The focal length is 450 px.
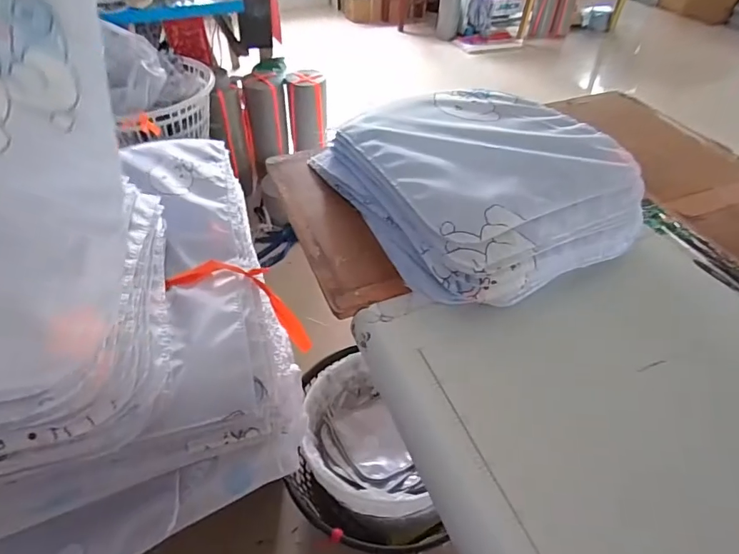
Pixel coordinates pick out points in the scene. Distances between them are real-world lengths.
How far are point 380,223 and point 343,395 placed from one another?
2.169 feet

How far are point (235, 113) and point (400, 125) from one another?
1.324 m

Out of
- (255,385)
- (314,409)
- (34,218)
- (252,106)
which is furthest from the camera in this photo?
(252,106)

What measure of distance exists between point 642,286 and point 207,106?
53.31 inches

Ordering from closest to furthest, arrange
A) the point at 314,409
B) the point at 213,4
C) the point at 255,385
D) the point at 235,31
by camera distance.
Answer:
the point at 255,385
the point at 314,409
the point at 213,4
the point at 235,31

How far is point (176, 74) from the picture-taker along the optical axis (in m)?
1.529

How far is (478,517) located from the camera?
41.6 cm

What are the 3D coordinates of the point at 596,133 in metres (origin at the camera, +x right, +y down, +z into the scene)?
(0.337, -0.212, 0.669)

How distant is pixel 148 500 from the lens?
0.685 m

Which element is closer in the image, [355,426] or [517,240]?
[517,240]

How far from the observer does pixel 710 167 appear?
0.829 m

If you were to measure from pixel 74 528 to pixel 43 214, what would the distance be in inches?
19.23

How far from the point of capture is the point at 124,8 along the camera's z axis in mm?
1548

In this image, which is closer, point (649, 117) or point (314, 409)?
point (649, 117)

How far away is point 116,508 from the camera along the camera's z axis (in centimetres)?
66.8

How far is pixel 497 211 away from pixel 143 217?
0.502 meters

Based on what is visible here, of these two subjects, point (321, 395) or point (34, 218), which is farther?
point (321, 395)

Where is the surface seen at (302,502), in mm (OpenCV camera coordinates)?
(-145, 489, 976)

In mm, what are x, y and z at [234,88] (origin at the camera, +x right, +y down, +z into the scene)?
(-528, -736, 1767)

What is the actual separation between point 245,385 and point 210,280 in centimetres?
19.2

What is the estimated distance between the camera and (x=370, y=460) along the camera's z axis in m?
1.082

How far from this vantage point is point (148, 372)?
53.7 centimetres

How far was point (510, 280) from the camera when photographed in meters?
0.558
